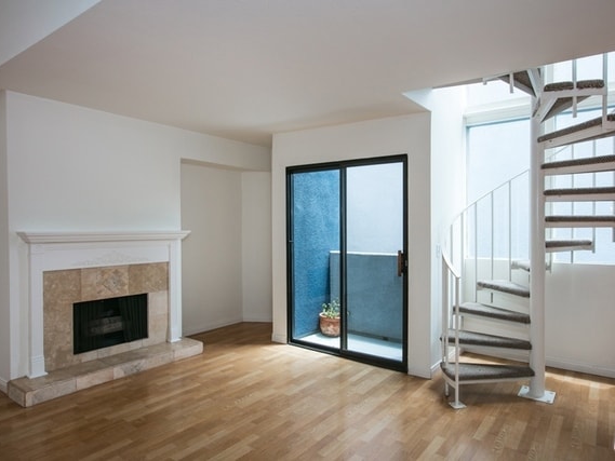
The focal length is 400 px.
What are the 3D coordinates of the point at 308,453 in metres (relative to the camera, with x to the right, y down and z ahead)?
(0.01, 1.34, 2.43)

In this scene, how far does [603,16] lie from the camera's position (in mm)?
1919

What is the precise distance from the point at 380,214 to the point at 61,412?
3.08 m

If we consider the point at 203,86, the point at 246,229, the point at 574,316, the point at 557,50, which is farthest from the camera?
the point at 246,229

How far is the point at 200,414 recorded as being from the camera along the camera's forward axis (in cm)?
297

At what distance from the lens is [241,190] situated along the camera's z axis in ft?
19.2

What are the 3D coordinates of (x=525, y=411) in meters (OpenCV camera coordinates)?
(1.62, 1.35, 2.95)

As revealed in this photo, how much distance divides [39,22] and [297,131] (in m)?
2.56

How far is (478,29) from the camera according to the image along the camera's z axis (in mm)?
2096

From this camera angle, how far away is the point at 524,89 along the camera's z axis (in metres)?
2.97

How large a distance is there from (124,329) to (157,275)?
60cm

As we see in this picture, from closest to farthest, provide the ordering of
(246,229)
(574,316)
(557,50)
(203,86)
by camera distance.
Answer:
1. (557,50)
2. (203,86)
3. (574,316)
4. (246,229)

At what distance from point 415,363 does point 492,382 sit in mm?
658

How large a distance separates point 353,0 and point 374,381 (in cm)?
296

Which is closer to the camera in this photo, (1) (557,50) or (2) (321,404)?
(1) (557,50)

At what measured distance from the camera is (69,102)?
3572 millimetres

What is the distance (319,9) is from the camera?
6.34ft

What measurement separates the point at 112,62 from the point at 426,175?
2.59 m

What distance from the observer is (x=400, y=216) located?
12.5 feet

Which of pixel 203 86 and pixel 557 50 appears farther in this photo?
pixel 203 86

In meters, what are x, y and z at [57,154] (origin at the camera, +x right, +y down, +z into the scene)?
(-2.15, -0.65, 3.57)

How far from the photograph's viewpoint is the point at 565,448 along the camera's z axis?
2.45 meters
